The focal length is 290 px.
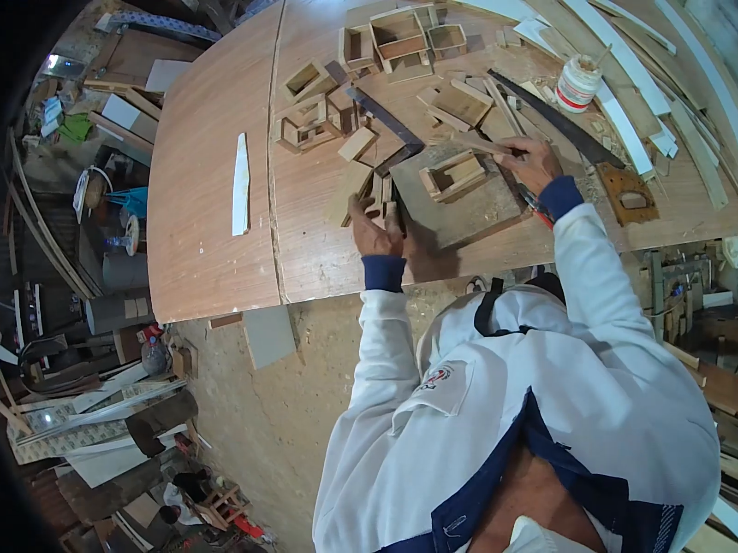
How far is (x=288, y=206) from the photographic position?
661 mm

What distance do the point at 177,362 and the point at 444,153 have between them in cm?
238.4

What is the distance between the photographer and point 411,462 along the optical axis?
0.199 m

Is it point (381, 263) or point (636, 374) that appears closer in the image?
point (636, 374)

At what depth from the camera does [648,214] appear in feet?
1.130

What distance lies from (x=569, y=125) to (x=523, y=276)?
0.862 metres

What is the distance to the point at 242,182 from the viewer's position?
2.334 ft

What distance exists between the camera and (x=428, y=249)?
51.2cm

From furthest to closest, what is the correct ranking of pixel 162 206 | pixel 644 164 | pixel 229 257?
1. pixel 162 206
2. pixel 229 257
3. pixel 644 164

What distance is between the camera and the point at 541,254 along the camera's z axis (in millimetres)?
465

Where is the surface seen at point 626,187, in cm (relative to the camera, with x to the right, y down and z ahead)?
(48.9, -18.5, 36.1)

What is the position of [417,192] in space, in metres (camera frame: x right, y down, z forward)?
(0.086, -0.155, 0.502)

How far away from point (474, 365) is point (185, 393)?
2.878 meters

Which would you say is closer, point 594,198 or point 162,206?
point 594,198

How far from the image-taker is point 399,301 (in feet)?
1.441

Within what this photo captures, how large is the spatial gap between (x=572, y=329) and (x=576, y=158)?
1.112ft

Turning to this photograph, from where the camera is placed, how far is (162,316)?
0.951 metres

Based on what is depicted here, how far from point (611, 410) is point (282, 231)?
695mm

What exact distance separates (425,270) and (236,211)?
536 millimetres

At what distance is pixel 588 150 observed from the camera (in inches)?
15.78

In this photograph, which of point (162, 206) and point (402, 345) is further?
point (162, 206)

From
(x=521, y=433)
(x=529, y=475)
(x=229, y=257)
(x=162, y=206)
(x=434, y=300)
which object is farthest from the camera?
(x=434, y=300)

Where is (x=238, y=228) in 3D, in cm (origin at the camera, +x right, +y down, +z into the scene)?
(-36.2, -13.1, 71.7)
